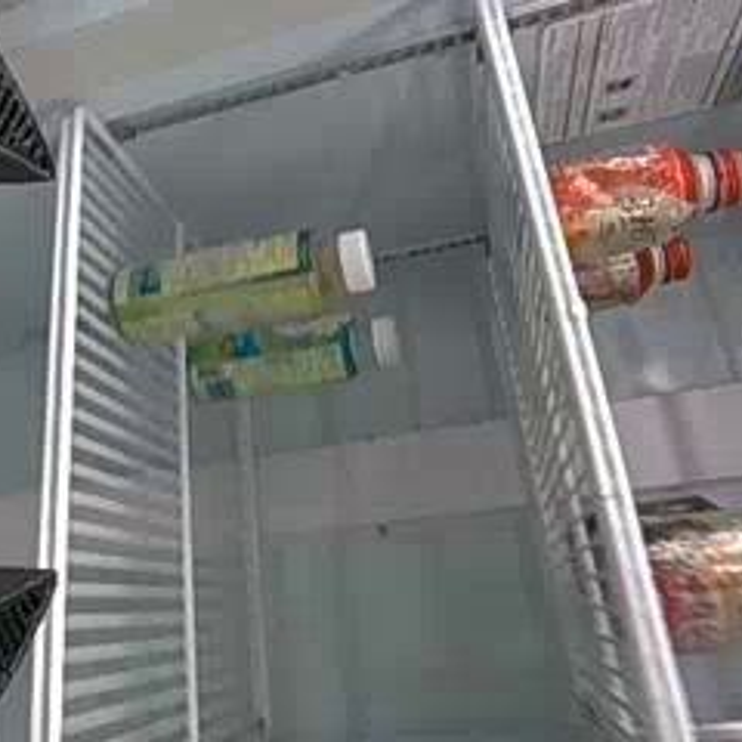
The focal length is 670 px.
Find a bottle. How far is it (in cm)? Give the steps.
Pixel: (236, 285)
Edges: (116, 311), (371, 260)
Size in pixels = √((371 − 116)² + (311 − 260)²) = 260 px
Real size ≈ 17.7 cm
Depth = focal length × real size ÷ size in pixels = 670 × 17.7 ÷ 260 = 45.6 cm
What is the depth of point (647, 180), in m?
0.401
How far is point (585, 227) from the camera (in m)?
0.413
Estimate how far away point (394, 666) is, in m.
0.629
